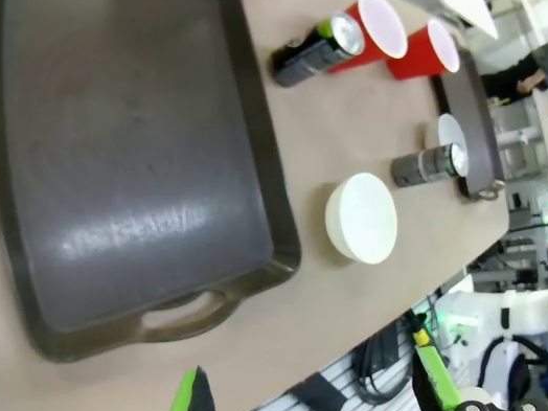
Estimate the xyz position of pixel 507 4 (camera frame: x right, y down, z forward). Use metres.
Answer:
(2.289, -2.041, 2.893)

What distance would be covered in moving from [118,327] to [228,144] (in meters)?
0.214

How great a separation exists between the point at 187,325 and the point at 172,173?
14.2 cm

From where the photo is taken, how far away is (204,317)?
12.83 inches

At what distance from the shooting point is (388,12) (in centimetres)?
45.9

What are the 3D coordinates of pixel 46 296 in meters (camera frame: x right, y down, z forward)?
(-0.186, 0.072, 0.264)

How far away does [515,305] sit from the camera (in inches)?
31.27

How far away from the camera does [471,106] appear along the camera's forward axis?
867 mm

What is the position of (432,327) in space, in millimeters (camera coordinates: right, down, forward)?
(395, 305, 857)

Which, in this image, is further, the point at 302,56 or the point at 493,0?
the point at 493,0

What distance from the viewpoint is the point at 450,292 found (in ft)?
3.088

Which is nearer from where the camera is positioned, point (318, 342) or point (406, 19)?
point (318, 342)

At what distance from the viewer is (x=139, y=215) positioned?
0.327 m

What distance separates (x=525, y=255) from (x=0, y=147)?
3.197 metres

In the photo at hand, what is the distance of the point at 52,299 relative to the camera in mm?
267

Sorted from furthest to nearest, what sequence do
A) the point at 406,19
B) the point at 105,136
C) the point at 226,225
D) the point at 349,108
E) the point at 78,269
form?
the point at 406,19 > the point at 349,108 > the point at 226,225 > the point at 105,136 > the point at 78,269

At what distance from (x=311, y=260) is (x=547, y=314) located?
26.98 inches

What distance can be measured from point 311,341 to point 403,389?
1.618 feet

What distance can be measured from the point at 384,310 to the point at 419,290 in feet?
0.359

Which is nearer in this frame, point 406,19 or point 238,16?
point 238,16

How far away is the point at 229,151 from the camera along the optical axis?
396mm

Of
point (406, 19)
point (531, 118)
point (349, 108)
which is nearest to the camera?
point (349, 108)

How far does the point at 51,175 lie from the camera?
0.921 feet
